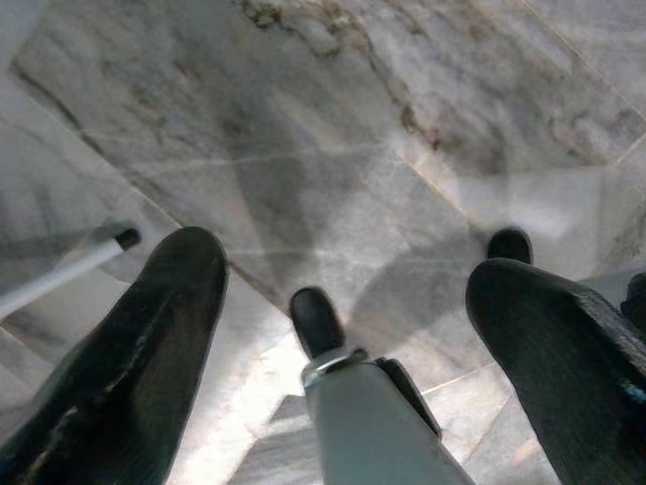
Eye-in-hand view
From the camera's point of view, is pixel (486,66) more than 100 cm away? No.
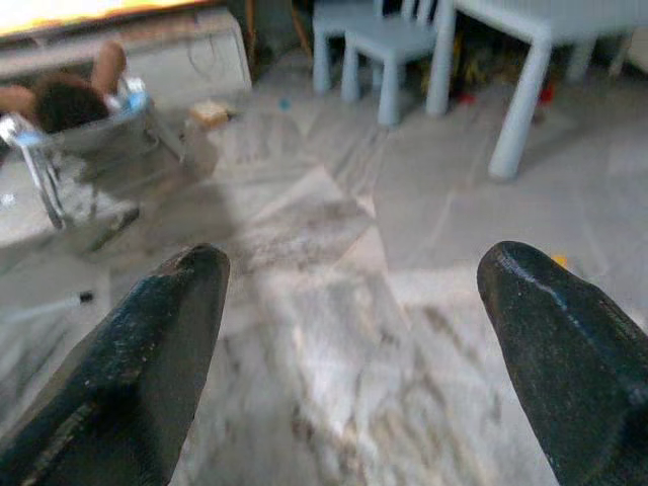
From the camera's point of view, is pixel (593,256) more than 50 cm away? Yes.
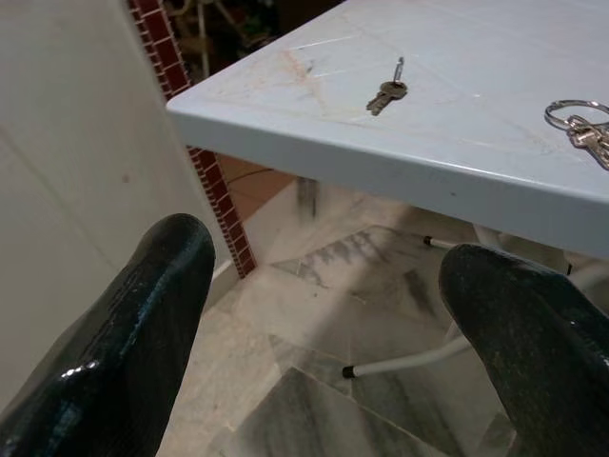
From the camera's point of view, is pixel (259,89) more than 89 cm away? No.
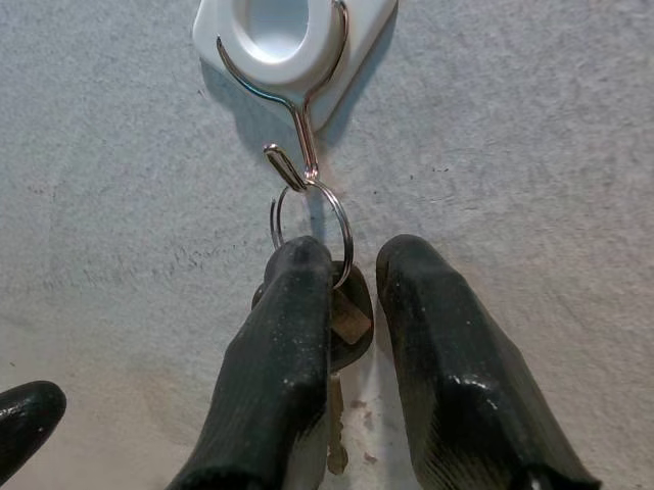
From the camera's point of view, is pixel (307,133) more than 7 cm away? Yes.
